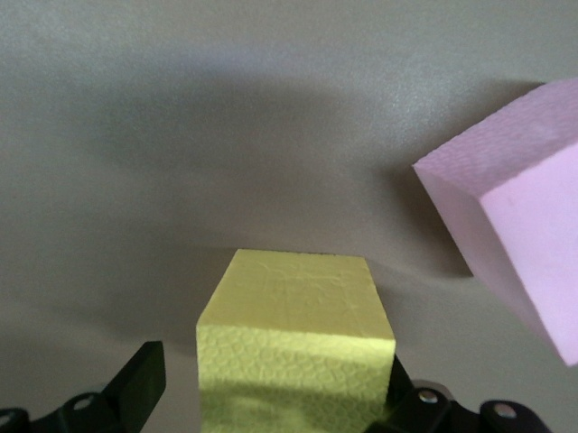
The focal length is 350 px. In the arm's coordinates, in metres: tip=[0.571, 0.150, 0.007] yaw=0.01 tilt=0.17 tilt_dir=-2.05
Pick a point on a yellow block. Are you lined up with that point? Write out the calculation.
Yellow block: pixel (293, 347)
Where the gripper would land: (270, 332)
Gap right in the image ≈ 0.016 m
Gap up in the image ≈ 0.038 m (as if seen from straight overhead; perspective puts the point's pixel below the landing spot)
Image right, in the arm's axes = (cos(yaw), sin(yaw)) = (cos(0.01), sin(0.01)) = (1.000, 0.010)
Image up, in the arm's axes = (-sin(yaw), cos(yaw)) = (-0.010, 1.000)
Move = gap right * image right + gap up * image up = 0.016 * (1.000, 0.010) + 0.038 * (-0.010, 1.000) = (0.016, 0.038) m
Goal = tip + move = (0.571, 0.150) + (0.016, 0.038) = (0.587, 0.188) m
Distance to move = sqrt(0.016^2 + 0.038^2) = 0.041 m
Lined up (within 0.02 m)? 0.041 >= 0.02, so no
